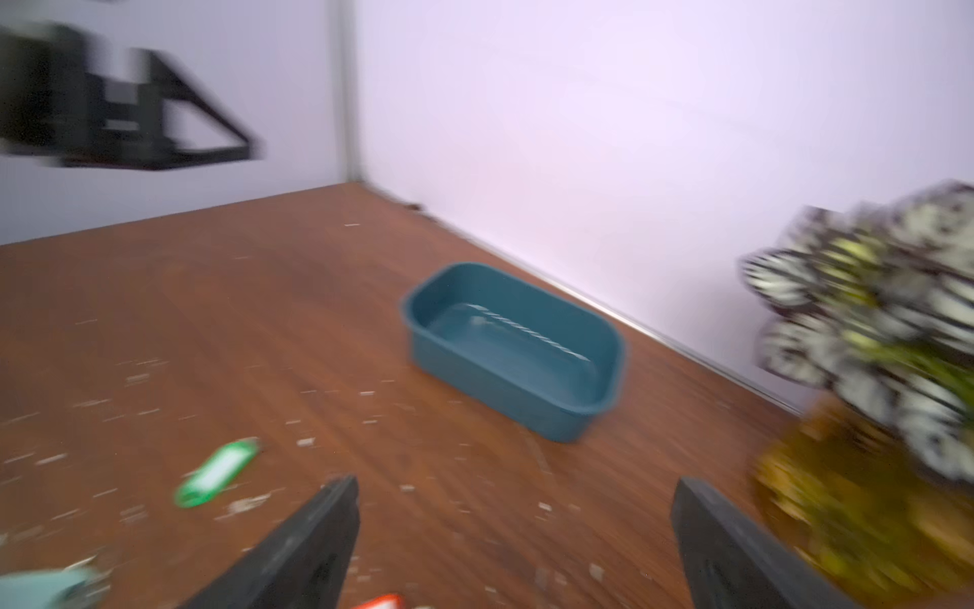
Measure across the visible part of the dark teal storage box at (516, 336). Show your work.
Actual size ≈ 16.4 cm
Edges: (481, 401), (543, 290)
Size in pixels = √((543 - 481)² + (401 - 290)²) = 127 px
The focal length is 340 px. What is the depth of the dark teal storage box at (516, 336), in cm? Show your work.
Distance = focal length · actual size / size in pixels = 340 · 16.4 / 127 = 43.9 cm
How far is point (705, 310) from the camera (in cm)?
51.0
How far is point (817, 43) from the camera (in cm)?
35.9
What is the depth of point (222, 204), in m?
0.619
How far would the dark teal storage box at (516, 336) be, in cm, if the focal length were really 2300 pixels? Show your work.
Distance = focal length · actual size / size in pixels = 2300 · 16.4 / 127 = 297.0 cm
